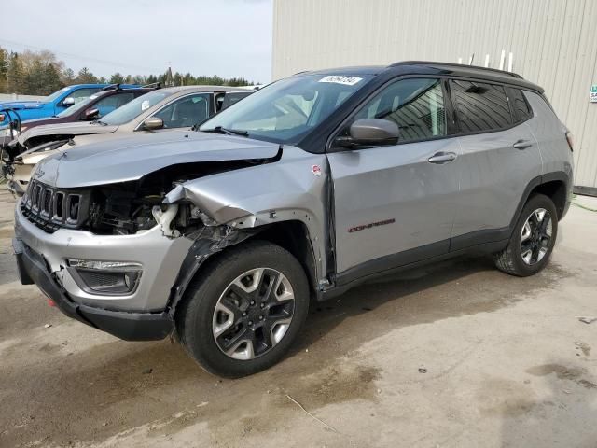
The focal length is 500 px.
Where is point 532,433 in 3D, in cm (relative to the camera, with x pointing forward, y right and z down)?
(252, 118, 106)

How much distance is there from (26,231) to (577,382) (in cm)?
337

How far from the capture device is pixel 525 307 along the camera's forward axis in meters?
4.11

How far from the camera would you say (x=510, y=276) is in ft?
15.9

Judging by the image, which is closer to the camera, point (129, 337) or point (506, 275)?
point (129, 337)

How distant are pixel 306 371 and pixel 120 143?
1.82 metres

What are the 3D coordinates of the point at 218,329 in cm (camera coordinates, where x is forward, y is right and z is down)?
(279, -45, 59)

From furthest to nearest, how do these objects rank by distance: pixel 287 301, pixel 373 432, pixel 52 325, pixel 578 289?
pixel 578 289, pixel 52 325, pixel 287 301, pixel 373 432

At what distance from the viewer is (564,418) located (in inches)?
104

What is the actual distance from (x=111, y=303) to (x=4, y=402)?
3.03 feet

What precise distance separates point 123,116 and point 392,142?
5.02 m

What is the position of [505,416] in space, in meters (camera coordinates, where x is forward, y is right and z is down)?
(2.65, 1.10, 1.02)

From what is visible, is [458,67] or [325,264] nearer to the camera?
[325,264]

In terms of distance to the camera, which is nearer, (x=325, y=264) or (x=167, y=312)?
(x=167, y=312)

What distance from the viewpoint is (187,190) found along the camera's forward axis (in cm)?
251

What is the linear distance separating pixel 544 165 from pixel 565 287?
1.15 meters

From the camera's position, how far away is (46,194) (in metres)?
2.88

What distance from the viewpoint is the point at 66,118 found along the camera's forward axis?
8.48m

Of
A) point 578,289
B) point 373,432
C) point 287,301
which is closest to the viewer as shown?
point 373,432

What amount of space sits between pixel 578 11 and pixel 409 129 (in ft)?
24.3

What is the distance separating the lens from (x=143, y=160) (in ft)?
8.66

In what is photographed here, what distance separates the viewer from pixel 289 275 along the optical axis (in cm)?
297

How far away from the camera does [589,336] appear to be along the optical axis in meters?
3.61
